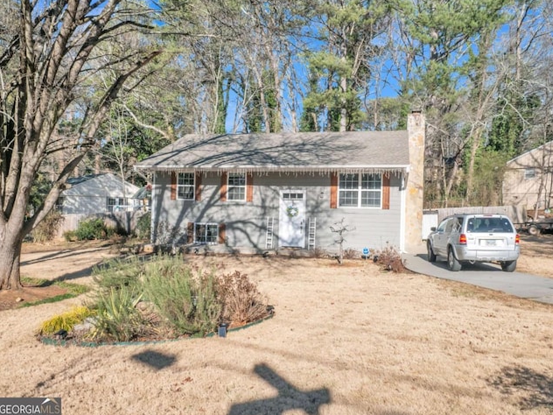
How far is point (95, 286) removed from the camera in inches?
316

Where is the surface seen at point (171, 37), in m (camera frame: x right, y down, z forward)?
(-2.69, -4.34, 10.01)

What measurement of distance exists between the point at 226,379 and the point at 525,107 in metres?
41.5

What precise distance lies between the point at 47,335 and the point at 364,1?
27.1m

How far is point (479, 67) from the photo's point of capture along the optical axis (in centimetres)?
2825

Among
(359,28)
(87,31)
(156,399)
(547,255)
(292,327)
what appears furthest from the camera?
(359,28)

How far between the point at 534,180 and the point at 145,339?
38965 mm

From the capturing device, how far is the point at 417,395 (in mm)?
3742

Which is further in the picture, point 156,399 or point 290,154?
point 290,154

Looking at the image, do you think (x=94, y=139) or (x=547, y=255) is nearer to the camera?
(x=94, y=139)

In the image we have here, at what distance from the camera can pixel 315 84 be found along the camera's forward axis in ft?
90.6

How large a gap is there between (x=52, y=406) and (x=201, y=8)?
816 cm

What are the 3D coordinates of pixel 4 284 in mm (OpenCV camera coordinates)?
(-5427, 1530, 7838)

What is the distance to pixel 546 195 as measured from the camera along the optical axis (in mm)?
33989

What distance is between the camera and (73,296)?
812cm

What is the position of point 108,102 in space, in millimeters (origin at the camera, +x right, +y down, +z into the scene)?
(-3462, -2160, 8107)

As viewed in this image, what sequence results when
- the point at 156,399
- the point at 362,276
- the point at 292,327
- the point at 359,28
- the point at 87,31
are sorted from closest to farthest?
the point at 156,399, the point at 292,327, the point at 87,31, the point at 362,276, the point at 359,28

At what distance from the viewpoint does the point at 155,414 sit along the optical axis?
3.44 meters

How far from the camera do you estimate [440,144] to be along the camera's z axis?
111 feet

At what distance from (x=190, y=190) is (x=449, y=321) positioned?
11.9 meters

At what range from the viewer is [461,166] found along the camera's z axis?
37.1 meters

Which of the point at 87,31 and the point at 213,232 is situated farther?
the point at 213,232

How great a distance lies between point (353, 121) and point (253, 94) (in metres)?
7.97
